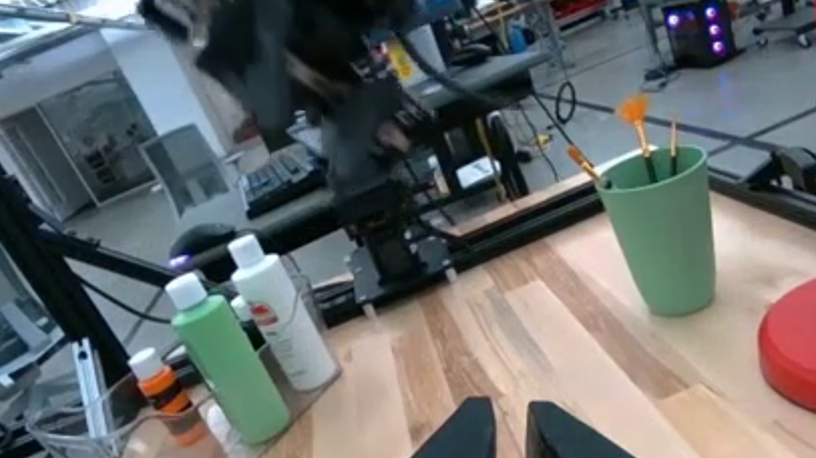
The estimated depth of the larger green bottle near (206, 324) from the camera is 56.3 cm.
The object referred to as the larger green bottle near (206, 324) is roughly 16.5 cm long.
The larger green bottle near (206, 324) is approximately 4.8 cm in width.
